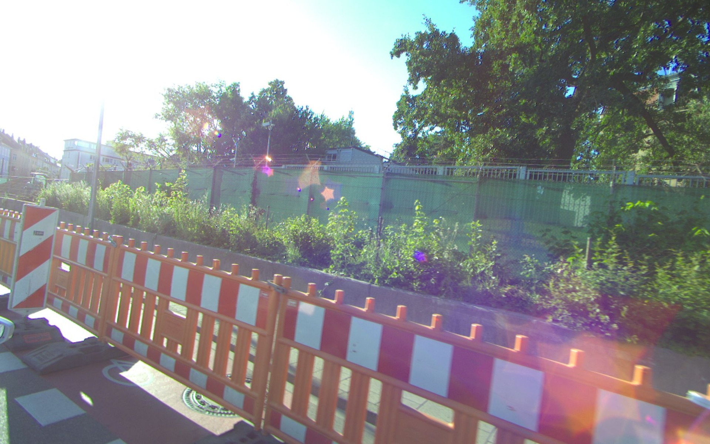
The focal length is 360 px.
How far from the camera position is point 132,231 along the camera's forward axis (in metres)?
10.3

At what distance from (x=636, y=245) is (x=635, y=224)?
35 centimetres

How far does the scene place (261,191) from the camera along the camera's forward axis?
468 inches

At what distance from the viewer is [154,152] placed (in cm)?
5129

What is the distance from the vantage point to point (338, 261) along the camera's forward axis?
6.11 m

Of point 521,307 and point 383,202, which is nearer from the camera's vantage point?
point 521,307

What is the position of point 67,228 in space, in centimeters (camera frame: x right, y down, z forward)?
(-1165, -13, 1467)

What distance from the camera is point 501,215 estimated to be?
7558 mm

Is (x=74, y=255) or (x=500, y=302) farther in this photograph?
(x=500, y=302)

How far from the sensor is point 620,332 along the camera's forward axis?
3624 mm

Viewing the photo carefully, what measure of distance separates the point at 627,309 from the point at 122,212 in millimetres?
13000

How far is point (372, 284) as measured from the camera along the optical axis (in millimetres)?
5406

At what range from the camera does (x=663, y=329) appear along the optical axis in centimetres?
369

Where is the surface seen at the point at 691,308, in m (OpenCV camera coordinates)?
(3.45, 0.76, 3.76)

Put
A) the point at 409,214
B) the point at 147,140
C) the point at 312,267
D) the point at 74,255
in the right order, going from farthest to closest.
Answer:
the point at 147,140 → the point at 409,214 → the point at 312,267 → the point at 74,255

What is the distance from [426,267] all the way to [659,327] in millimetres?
2688

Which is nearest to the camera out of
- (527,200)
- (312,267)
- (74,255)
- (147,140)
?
(74,255)

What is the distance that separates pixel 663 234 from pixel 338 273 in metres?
5.35

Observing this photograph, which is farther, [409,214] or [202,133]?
[202,133]

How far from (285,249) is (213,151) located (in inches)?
1781

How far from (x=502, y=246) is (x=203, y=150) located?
2201 inches

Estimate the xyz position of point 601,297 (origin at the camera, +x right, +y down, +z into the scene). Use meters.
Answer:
(2.51, 0.65, 3.75)

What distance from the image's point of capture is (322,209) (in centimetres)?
1040
